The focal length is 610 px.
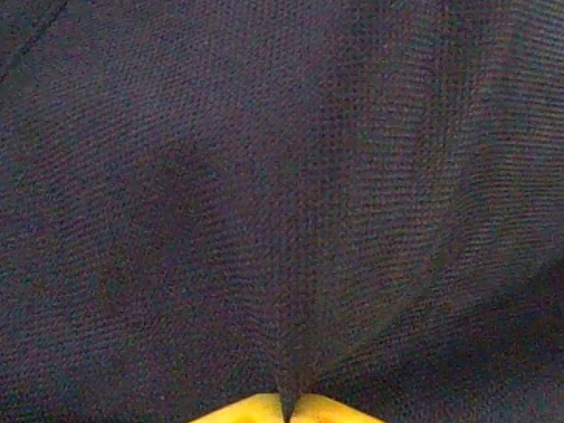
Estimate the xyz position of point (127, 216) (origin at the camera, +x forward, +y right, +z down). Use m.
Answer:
(0.106, -0.027, 0.001)

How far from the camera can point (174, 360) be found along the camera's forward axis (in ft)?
0.35

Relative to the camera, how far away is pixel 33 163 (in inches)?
4.21

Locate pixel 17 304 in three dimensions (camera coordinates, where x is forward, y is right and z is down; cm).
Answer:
(10.3, -4.5, 1.6)

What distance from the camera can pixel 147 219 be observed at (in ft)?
0.35

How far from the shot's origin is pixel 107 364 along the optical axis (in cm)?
10.3

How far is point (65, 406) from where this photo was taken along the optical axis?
102mm

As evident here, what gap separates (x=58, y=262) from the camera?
105mm

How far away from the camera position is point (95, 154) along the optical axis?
0.11m

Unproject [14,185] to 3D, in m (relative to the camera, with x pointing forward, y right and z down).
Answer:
(0.107, -0.047, -0.005)

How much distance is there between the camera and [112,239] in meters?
0.11

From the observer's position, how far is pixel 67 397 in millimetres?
102
